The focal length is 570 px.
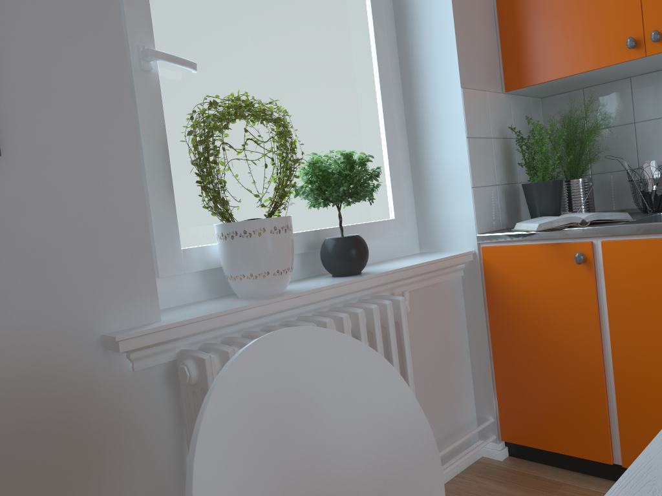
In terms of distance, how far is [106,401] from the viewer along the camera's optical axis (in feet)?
4.05

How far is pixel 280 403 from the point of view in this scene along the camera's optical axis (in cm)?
67

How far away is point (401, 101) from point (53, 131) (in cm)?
148

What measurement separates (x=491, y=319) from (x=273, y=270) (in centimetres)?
102

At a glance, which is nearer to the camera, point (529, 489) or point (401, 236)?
point (529, 489)

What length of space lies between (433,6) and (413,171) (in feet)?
2.07

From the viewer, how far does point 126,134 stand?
130cm

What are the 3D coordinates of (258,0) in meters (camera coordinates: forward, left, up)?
(1.81, 0.17, 0.76)

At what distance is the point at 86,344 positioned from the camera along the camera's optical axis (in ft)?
3.97

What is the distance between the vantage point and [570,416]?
6.48 ft

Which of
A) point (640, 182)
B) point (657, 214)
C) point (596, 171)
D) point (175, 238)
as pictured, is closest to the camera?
point (175, 238)

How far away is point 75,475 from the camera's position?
3.88ft

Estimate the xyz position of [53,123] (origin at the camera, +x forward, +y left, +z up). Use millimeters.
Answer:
(1187, 538, 245)

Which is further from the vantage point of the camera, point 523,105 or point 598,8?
point 523,105

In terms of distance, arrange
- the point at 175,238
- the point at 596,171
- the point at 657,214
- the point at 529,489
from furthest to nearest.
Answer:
the point at 596,171, the point at 657,214, the point at 529,489, the point at 175,238

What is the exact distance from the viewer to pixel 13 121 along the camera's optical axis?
1.13 m

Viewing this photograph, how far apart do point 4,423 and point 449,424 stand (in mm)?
1532

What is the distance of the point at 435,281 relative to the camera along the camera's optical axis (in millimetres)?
2082

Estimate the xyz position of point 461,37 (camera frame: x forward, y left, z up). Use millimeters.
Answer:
(2153, -556, 767)

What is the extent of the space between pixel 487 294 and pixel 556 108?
0.98m

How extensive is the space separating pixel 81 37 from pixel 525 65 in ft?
5.59

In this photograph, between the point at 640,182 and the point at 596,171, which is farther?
the point at 596,171

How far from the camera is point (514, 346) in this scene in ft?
6.87
